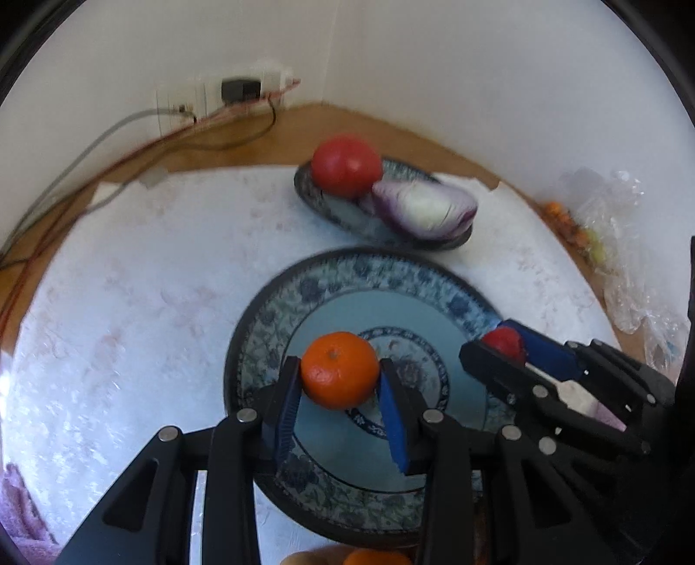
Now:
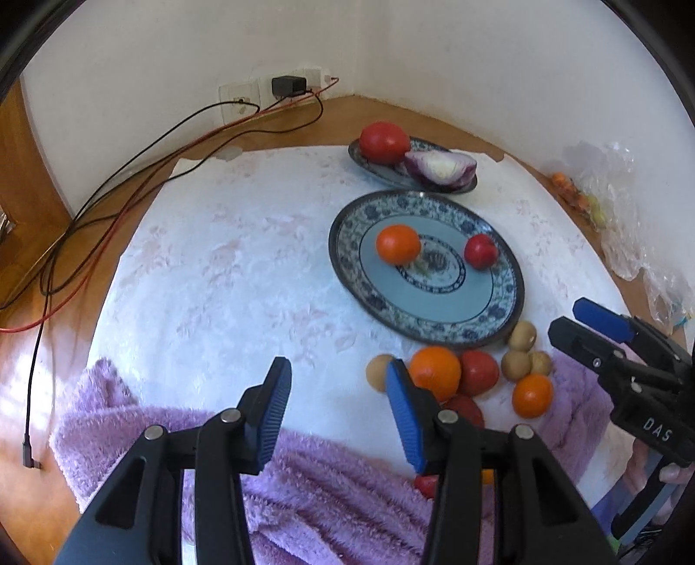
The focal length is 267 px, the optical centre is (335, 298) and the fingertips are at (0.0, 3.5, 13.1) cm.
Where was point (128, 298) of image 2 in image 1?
[22, 390]
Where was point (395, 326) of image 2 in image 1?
[320, 517]
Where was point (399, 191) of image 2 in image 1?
[358, 250]
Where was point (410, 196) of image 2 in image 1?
[375, 257]
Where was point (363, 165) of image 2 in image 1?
[313, 200]
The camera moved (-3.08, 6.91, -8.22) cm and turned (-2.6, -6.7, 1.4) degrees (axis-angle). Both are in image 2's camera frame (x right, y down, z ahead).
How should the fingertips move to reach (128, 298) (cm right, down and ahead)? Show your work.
Match in image 1: (22, 390)
Lens distortion: too large to triangulate
Estimated depth ≈ 18.5 cm
Right of the camera ≈ -18.5 cm
Down from the camera ≈ 0.0 cm
From the fingertips = (right, down, depth) − fingertips = (-18.5, 0.0, 18.5) − (0.0, 3.5, 13.1) = (-18.5, -3.5, 5.4) cm
Is that point where the fingertips would close? no
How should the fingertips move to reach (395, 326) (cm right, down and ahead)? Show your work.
Match in image 1: (320, 517)
Lens distortion: too large to triangulate
Estimated depth ≈ 16.6 cm
Right of the camera = (x − centre x) × depth ÷ focal length = (395 − 335) × 16.6 ÷ 267 = 3.7 cm
Down from the camera = (y − centre y) × depth ÷ focal length = (326 − 298) × 16.6 ÷ 267 = 1.7 cm
From the fingertips = (right, down, depth) − fingertips = (3.7, 1.7, 16.6) − (0.0, 3.5, 13.1) = (3.7, -1.8, 3.5) cm
Is that point where the fingertips would close? no
